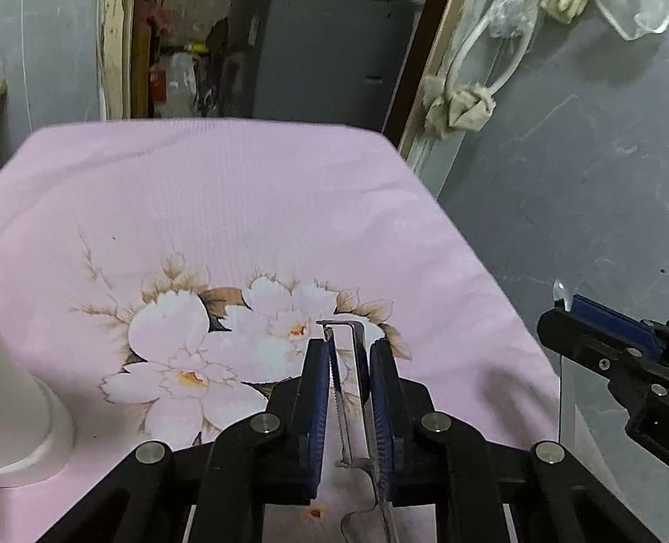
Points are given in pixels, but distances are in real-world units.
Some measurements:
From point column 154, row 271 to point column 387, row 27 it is 43 inches.
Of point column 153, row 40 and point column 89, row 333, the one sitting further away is point column 153, row 40.
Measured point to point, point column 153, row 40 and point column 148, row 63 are 5 inches apart.
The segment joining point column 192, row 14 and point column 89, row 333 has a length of 73 inches.
